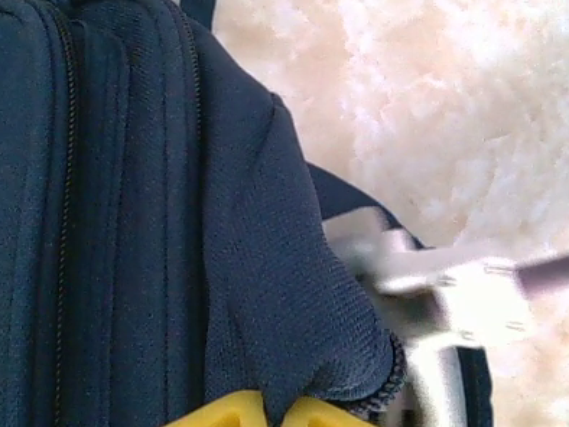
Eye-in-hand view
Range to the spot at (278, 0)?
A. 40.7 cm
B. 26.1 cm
A
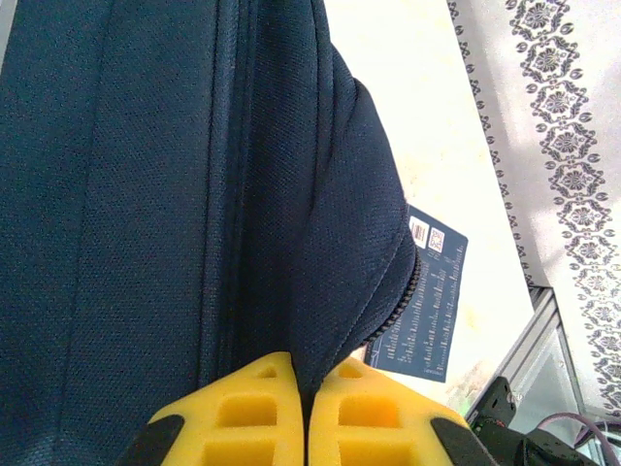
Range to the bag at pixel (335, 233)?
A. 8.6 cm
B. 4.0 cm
A
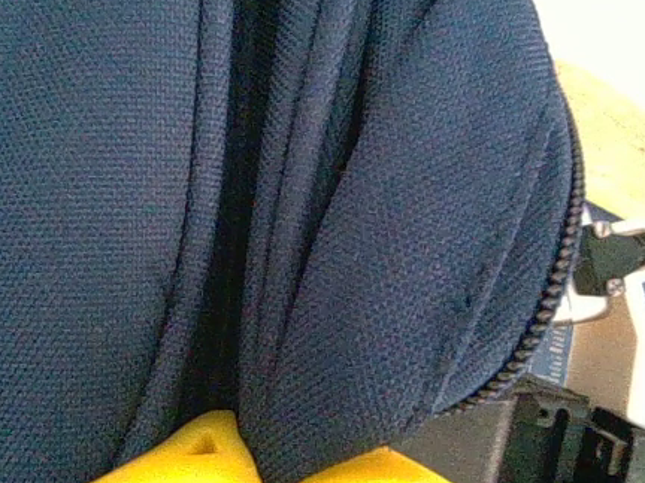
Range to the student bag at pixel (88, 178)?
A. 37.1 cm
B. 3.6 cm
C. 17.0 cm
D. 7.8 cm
D
